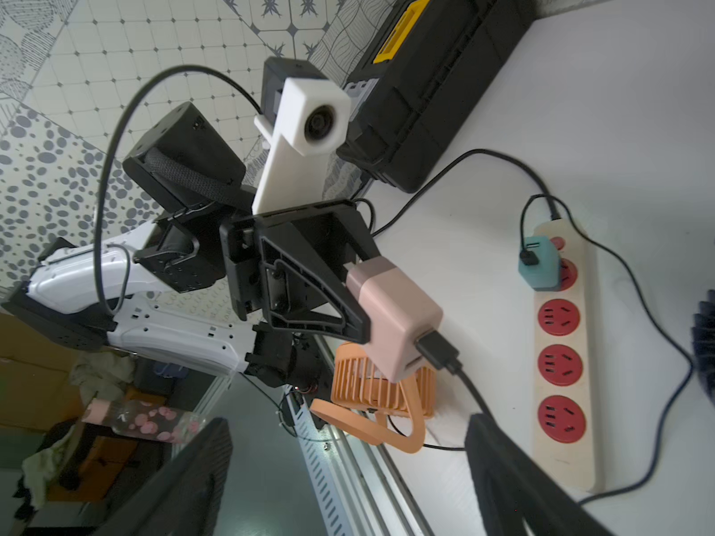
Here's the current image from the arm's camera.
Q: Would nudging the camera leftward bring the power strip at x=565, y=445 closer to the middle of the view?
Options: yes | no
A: no
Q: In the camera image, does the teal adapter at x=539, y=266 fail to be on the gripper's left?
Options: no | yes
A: yes
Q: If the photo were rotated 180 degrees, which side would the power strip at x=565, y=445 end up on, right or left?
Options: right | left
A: left
